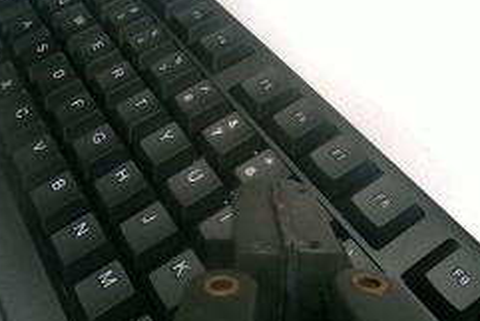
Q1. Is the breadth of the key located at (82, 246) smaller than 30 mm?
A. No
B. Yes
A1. B.

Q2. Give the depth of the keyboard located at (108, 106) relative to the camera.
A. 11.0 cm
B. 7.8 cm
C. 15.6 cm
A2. C.

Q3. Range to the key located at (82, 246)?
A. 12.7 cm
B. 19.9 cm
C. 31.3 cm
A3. A.

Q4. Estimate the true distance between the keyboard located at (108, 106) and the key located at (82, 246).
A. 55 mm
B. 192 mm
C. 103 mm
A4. A.

